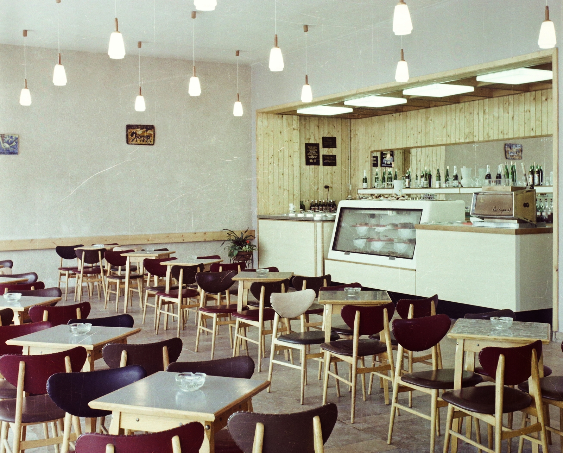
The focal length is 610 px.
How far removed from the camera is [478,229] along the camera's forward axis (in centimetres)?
682

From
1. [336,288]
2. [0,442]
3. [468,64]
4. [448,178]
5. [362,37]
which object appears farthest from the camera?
[448,178]

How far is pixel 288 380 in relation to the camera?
5137 mm

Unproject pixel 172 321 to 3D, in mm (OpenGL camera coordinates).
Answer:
(-1374, -1207, -7734)

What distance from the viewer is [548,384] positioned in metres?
3.44

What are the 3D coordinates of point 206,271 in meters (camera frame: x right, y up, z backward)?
(-0.90, -0.54, -7.29)

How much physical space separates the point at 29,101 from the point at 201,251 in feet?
13.2

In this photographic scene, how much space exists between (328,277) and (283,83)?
5.27m

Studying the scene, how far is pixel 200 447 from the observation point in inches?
87.4

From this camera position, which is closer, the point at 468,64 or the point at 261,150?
the point at 468,64

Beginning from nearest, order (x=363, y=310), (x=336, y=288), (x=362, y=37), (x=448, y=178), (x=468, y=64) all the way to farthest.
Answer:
(x=363, y=310) < (x=336, y=288) < (x=468, y=64) < (x=362, y=37) < (x=448, y=178)

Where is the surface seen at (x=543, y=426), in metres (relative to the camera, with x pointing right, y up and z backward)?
(1.37, -1.05, -3.19)

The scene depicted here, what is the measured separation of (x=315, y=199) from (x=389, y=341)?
7842mm

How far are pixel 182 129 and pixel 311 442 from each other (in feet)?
29.9

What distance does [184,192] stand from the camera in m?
10.9

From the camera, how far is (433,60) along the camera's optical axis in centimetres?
739

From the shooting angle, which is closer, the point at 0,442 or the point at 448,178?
the point at 0,442

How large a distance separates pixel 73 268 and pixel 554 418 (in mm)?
7137

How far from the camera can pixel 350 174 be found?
12.4 meters

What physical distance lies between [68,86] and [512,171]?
7.03 m

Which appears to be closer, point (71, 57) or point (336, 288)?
point (336, 288)

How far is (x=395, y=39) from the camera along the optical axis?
26.1 feet

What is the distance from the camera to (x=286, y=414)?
225 centimetres
